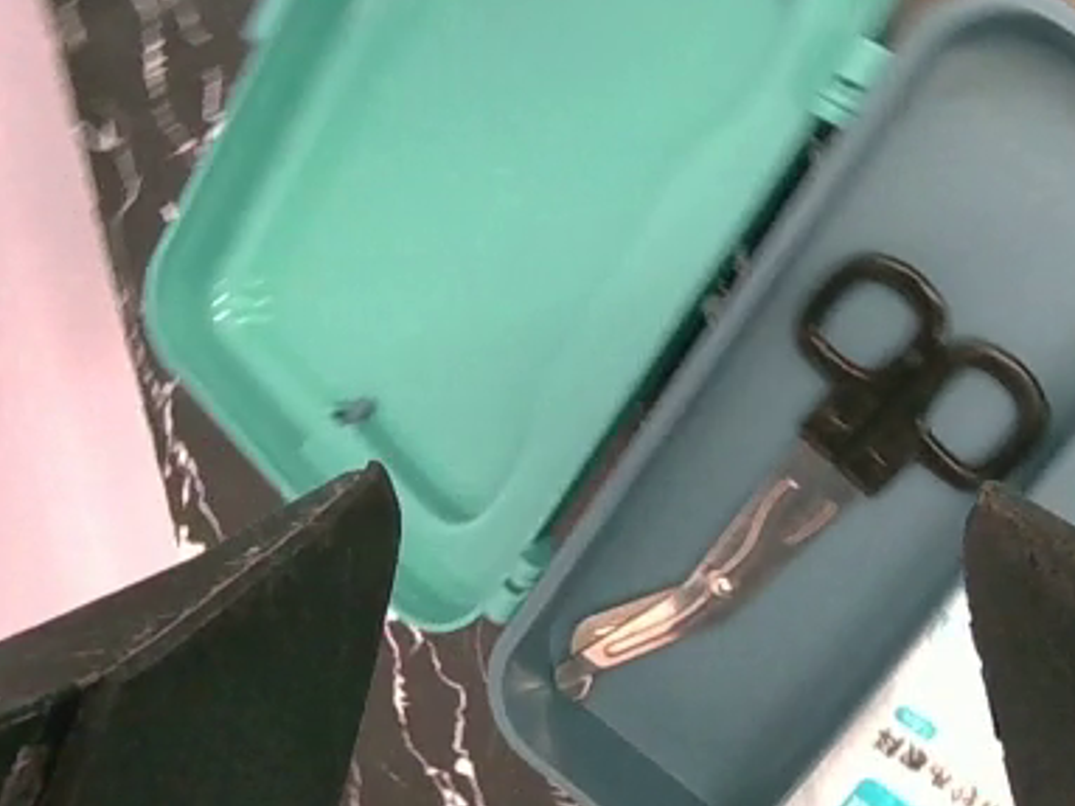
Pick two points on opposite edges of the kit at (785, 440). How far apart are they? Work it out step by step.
Real size ~ 21.5 cm
Endpoints: (564, 784), (1064, 7)
Apparent size = sqrt((1064 - 564)**2 + (784 - 7)**2) = 924 px
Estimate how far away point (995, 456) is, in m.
0.255
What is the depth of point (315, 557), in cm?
11.8
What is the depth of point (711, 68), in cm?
27.3
